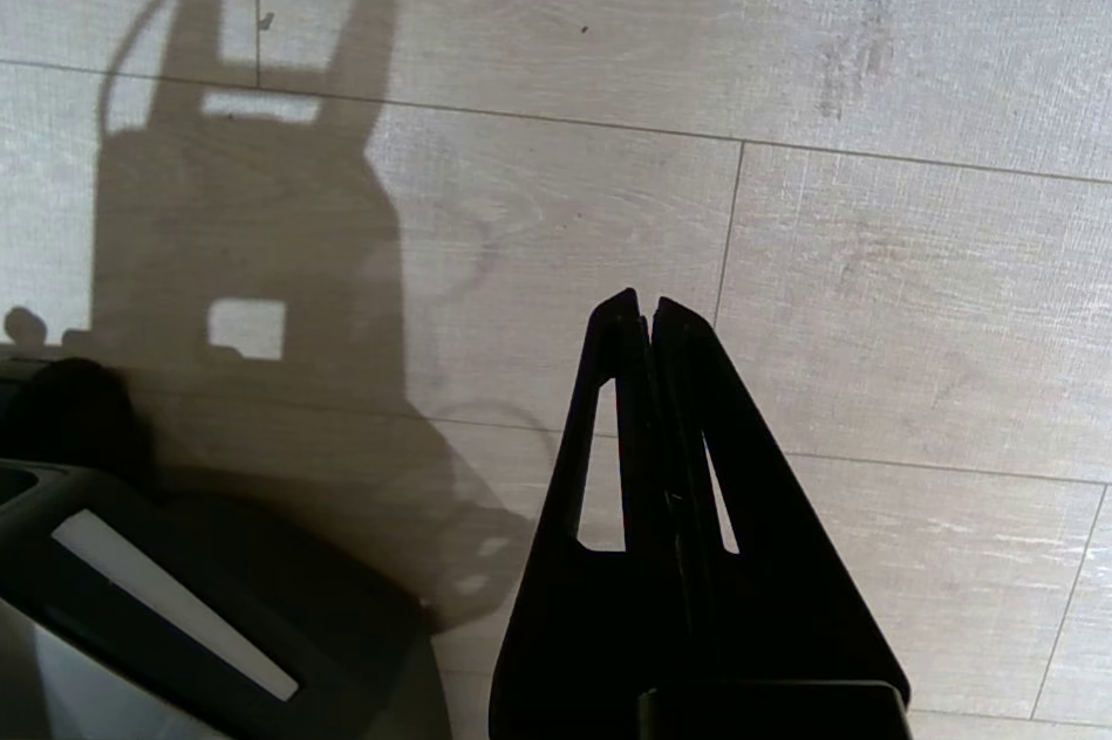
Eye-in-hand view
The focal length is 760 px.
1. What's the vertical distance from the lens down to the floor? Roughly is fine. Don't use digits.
forty-six centimetres
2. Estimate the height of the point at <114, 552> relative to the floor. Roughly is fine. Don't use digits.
twenty centimetres
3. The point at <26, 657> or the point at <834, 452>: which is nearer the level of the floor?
the point at <834, 452>
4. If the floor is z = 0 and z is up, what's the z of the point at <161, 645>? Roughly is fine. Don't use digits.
twenty-three centimetres
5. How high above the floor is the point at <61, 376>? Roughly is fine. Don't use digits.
five centimetres
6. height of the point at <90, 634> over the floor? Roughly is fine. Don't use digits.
twenty-four centimetres
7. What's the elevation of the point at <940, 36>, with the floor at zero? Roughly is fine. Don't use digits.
zero centimetres
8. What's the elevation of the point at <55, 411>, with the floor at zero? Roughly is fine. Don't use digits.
seven centimetres
